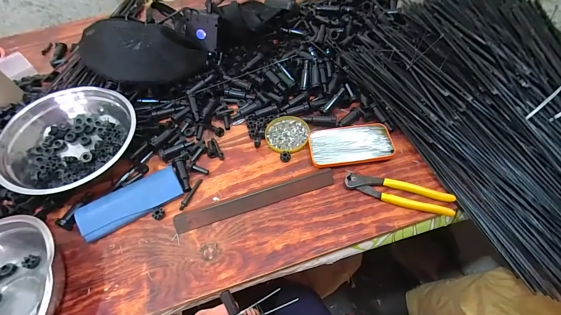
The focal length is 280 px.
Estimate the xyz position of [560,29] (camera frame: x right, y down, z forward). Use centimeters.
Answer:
(54.7, -25.1, 55.6)

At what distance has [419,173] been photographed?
48.5 centimetres

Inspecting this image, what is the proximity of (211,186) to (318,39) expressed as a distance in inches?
16.41

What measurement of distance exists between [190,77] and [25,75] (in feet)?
1.479

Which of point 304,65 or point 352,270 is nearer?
point 304,65

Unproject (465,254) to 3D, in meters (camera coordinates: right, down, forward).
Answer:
(0.667, 0.349, 1.024)

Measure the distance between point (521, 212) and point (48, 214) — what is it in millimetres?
756

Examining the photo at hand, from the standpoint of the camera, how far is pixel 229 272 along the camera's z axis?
16.25 inches

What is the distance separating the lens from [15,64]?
2.371ft

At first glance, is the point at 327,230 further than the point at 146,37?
No

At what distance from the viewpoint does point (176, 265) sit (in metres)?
0.424

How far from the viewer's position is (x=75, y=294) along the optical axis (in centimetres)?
41.0

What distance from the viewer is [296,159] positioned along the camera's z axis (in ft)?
1.707

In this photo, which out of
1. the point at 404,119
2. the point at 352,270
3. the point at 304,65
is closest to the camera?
the point at 404,119

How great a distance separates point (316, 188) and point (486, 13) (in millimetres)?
475

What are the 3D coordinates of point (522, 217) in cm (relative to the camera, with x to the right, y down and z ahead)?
(35.8, 8.9, 42.0)

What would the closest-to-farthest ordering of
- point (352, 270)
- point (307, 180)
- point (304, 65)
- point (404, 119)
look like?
point (307, 180), point (404, 119), point (304, 65), point (352, 270)

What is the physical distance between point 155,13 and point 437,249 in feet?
3.909

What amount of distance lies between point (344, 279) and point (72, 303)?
837mm

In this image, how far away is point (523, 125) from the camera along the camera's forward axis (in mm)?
464

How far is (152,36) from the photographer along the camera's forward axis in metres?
0.568

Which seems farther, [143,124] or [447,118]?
[143,124]

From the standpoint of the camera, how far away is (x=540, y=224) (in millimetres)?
410
